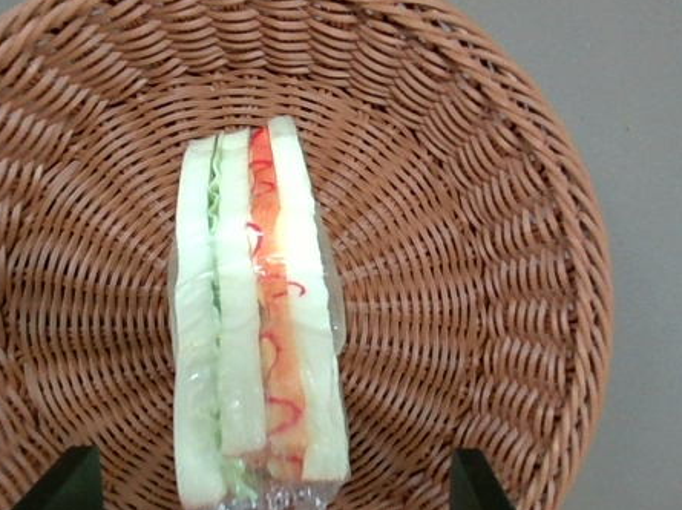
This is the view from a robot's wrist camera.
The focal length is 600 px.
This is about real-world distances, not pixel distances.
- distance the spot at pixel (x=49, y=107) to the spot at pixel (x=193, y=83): 6 cm
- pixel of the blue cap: not in this picture
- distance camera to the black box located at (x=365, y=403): not in this picture
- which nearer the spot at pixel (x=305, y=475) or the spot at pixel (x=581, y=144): the spot at pixel (x=305, y=475)
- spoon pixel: spoon not found
